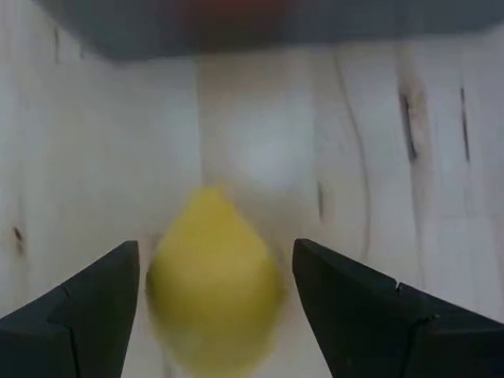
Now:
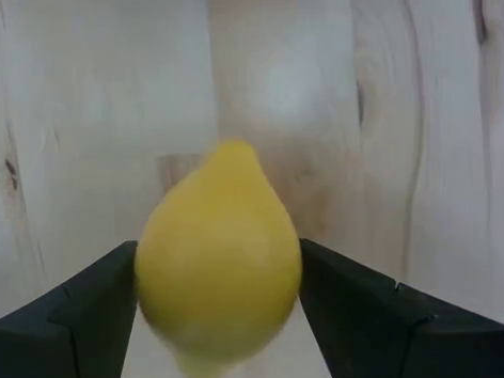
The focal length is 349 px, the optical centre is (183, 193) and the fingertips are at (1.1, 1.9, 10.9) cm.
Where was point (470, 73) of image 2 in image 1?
[404, 181]
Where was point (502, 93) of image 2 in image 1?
[428, 199]
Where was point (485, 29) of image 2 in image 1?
[414, 150]
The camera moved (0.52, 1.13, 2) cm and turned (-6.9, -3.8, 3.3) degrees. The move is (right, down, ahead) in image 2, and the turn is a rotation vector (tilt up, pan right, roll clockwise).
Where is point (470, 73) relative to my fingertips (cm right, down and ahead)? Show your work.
Match in image 1: (404, 181)
Lens distortion: small
With the camera's turn undone = (404, 181) rotated by (6.9, 3.8, -3.3) degrees = (439, 123)
Parallax in y = 123 - 73 = 50 px
Pixels from centre = 123 - 193 = -70 px
Depth = (focal length × move down - pixels from centre × move ahead) / parallax = (349 × 1.13 - (-70) × 2) / 50 = (394.37 - (-140)) / 50 = 534.37 / 50 = 10.7 cm
Right of the camera = (x - centre x) × depth / focal length = (470 - 183) × 10.7 / 349 = 8.8 cm
Down from the camera = (y - centre y) × depth / focal length = (73 - 193) × 10.7 / 349 = -3.7 cm
Offset = (right, down, depth) - fingertips = (8.8, -3.7, 10.7) - (1.1, 1.9, 10.9) = (7.7, -5.6, -0.2) cm
Would closing now pinch that exact spot? no
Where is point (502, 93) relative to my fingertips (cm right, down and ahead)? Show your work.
Match in image 1: (428, 199)
Lens distortion: small
With the camera's turn undone = (428, 199) rotated by (6.9, 3.8, -3.3) degrees = (465, 140)
Parallax in y = 140 - 93 = 47 px
Pixels from centre = 140 - 193 = -53 px
Depth = (focal length × move down - pixels from centre × move ahead) / parallax = (349 × 1.13 - (-53) × 2) / 47 = (394.37 - (-106)) / 47 = 500.37 / 47 = 10.6 cm
Right of the camera = (x - centre x) × depth / focal length = (502 - 183) × 10.6 / 349 = 9.7 cm
Down from the camera = (y - centre y) × depth / focal length = (93 - 193) × 10.6 / 349 = -3.0 cm
Offset = (right, down, depth) - fingertips = (9.7, -3.0, 10.6) - (1.1, 1.9, 10.9) = (8.6, -4.9, -0.3) cm
Would closing now pinch that exact spot? no
